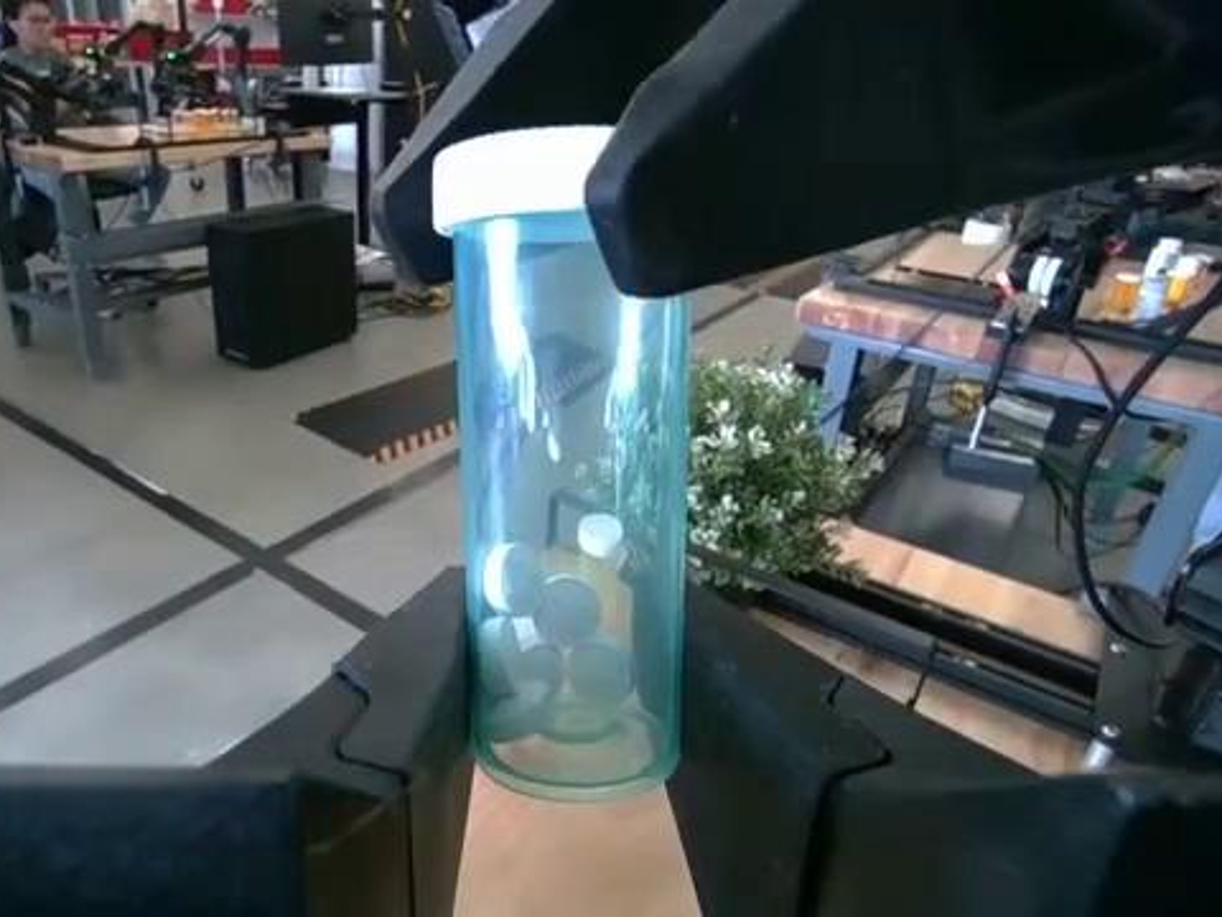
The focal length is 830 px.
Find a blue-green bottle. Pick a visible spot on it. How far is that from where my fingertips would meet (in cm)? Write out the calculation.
Where the fingertips would meet: at (575, 609), depth ≈ 11.0 cm
Blue-green bottle: at (563, 485), depth ≈ 8.2 cm
Ahead = object depth − fingertip depth = 8.2 − 11.0 = -2.8 cm
Right of the fingertips ≈ -0.4 cm
Down from the fingertips ≈ -1.7 cm
Distance = √(ahead² + right² + down²) = √((-2.8)² + (-0.4)² + (-1.7)²) = 3.3 cm
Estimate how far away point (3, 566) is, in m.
2.03
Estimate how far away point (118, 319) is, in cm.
372.4
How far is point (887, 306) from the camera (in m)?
1.51
